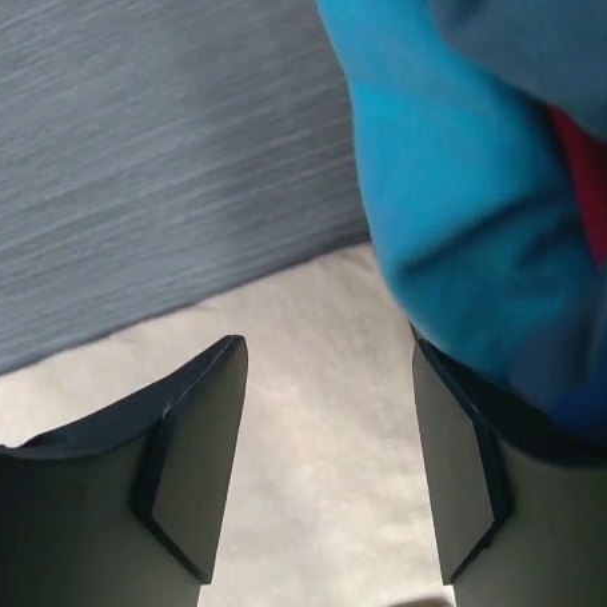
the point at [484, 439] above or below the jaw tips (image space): below
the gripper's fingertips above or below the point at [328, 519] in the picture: above
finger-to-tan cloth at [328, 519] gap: 11.9 centimetres
